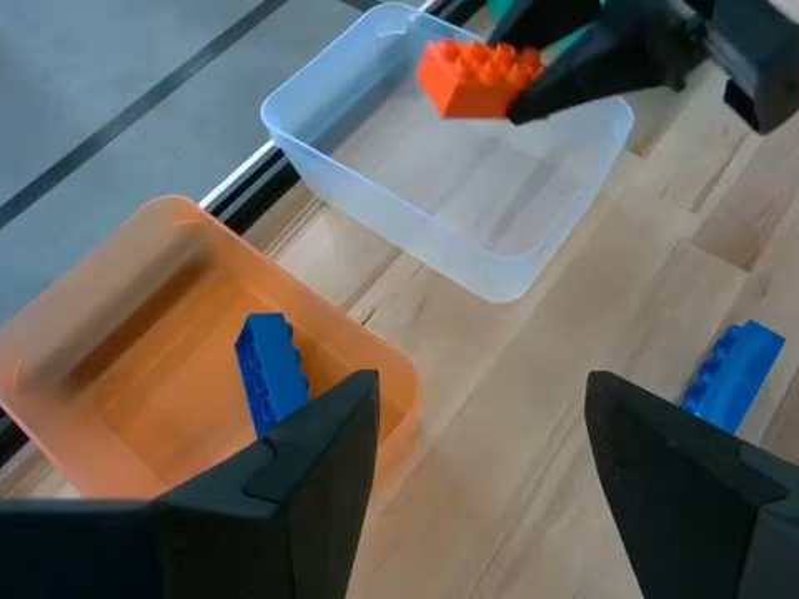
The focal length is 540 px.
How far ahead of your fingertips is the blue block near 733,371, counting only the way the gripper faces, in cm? About 13.7 centimetres
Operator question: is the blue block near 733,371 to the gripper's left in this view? No
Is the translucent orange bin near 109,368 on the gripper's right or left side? Left
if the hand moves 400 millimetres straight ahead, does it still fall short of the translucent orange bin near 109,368 No
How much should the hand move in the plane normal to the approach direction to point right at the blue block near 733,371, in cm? Right: 13.0 centimetres, down: 6.4 centimetres
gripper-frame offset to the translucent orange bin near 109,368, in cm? Left: 20.6 centimetres, down: 8.6 centimetres, forward: 18.3 centimetres
